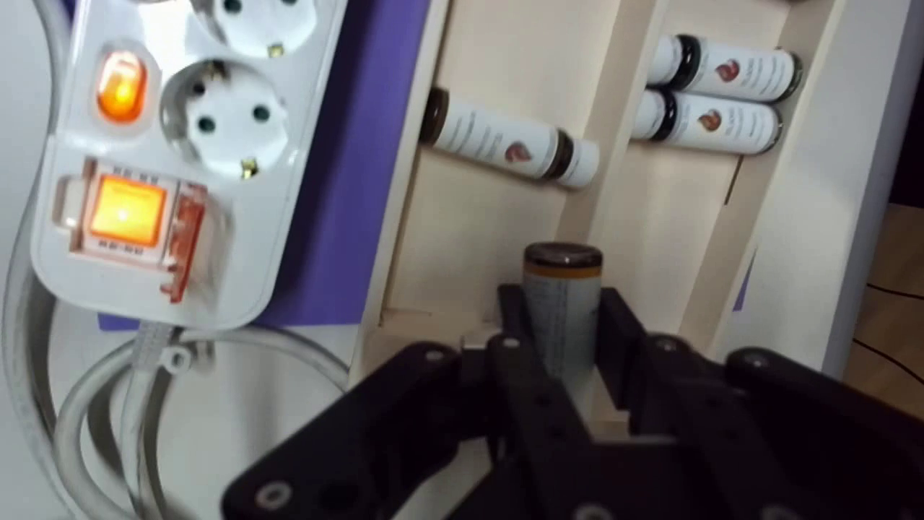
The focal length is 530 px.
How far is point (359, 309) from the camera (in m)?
0.247
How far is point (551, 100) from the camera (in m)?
0.240
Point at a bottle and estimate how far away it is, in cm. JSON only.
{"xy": [524, 146], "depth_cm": 21.8}
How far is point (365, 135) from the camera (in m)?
0.225
